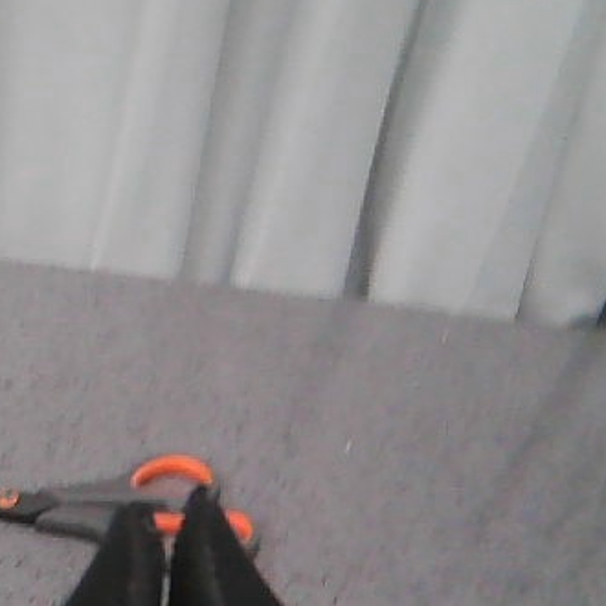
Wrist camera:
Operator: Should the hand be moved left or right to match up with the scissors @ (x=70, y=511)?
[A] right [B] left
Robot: [B] left
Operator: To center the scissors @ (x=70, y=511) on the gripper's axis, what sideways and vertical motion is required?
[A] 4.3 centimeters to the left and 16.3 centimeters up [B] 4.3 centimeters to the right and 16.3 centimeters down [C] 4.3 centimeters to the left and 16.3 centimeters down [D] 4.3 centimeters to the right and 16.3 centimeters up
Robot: [C] 4.3 centimeters to the left and 16.3 centimeters down
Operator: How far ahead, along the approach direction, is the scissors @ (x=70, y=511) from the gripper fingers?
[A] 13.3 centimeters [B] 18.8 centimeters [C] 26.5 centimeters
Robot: [C] 26.5 centimeters
